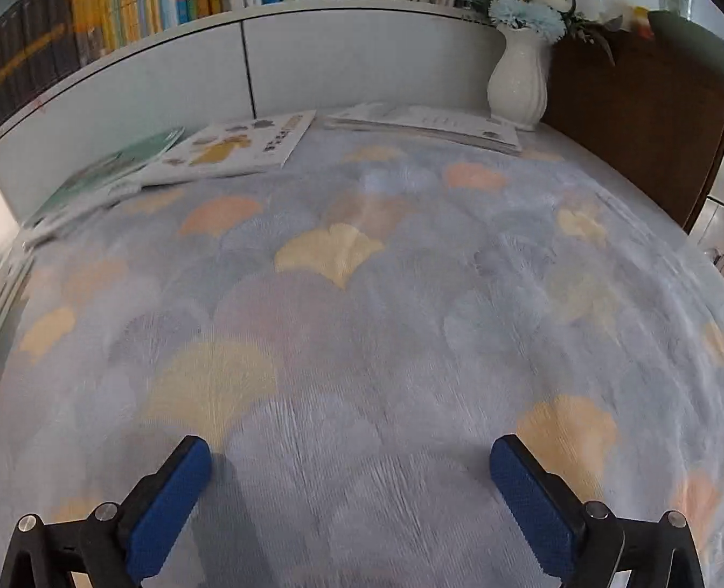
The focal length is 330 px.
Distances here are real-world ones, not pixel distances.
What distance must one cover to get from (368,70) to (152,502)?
0.592 metres

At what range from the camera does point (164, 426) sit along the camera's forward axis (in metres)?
0.117

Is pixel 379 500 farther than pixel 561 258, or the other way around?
pixel 561 258

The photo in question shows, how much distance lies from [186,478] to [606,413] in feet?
0.570

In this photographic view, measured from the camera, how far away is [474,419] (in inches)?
4.74

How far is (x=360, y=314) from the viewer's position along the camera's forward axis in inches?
6.28

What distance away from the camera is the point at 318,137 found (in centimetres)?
36.2

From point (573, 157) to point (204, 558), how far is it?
569 millimetres

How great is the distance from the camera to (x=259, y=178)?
0.923 feet

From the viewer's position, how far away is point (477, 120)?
43.0 centimetres

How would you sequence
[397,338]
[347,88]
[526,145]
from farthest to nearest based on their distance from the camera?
[347,88], [526,145], [397,338]

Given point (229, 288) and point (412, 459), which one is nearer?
point (412, 459)

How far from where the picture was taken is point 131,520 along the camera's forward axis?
0.170 ft

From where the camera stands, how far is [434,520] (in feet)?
0.306

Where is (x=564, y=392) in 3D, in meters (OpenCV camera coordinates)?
(0.092, 0.041, 0.126)

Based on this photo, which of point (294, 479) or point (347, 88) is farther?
point (347, 88)

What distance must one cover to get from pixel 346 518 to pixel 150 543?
66 millimetres

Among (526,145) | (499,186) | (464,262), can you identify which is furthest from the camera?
(526,145)

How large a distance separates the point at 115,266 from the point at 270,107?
0.392 meters

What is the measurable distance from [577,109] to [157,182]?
623 millimetres

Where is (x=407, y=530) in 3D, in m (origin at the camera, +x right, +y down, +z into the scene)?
(0.016, 0.078, 0.091)

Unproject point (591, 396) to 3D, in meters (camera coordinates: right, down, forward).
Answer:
(0.108, 0.043, 0.124)

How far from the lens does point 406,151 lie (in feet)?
1.055
